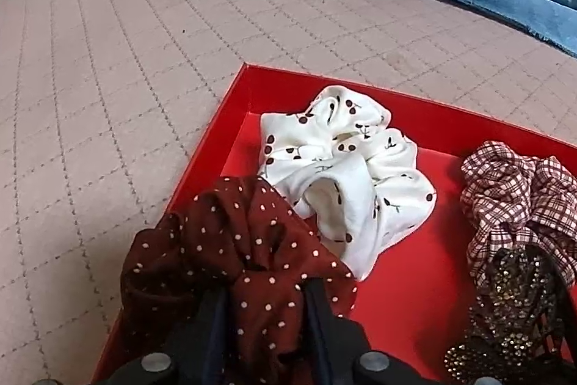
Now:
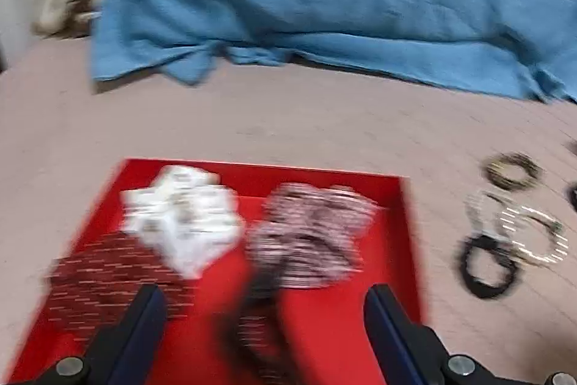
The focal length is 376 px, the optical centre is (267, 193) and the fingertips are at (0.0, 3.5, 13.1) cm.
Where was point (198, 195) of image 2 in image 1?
[373, 140]
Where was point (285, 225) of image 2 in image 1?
[511, 206]
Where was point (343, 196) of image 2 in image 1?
[559, 171]
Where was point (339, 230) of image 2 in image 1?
out of view
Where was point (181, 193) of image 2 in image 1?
[353, 133]
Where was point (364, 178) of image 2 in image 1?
[569, 150]
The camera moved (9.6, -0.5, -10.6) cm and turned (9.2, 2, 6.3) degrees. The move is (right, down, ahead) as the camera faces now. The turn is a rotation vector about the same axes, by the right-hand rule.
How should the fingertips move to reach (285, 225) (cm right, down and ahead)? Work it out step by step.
In image 1: (511, 206)
Lens distortion: too large to triangulate
Estimated depth ~ 25.5 cm
Right of the camera = (x - centre x) * depth / focal length = (285 - 267) * 25.5 / 376 = 1.2 cm
Down from the camera = (y - centre y) * depth / focal length = (225 - 193) * 25.5 / 376 = 2.2 cm
Offset = (right, down, depth) - fingertips = (1.2, 2.2, 25.5) - (0.0, 3.5, 13.1) = (1.2, -1.3, 12.4) cm
If I closed now, would that point be between the fingertips? no
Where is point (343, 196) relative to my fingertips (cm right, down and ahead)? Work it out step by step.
In image 1: (559, 171)
Lens distortion: too large to triangulate
Estimated depth ~ 27.2 cm
Right of the camera = (x - centre x) * depth / focal length = (343 - 267) * 27.2 / 376 = 5.5 cm
Down from the camera = (y - centre y) * depth / focal length = (196 - 193) * 27.2 / 376 = 0.2 cm
Offset = (right, down, depth) - fingertips = (5.5, 0.2, 27.2) - (0.0, 3.5, 13.1) = (5.5, -3.3, 14.1) cm
If I closed now, would that point be between the fingertips? no
